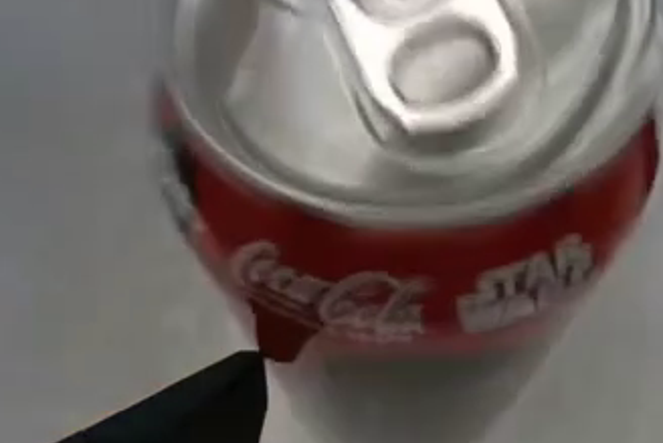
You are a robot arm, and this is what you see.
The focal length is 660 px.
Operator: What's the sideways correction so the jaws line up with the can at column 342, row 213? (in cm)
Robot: 2.1 cm left
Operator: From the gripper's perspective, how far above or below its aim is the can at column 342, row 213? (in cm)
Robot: 3.2 cm up
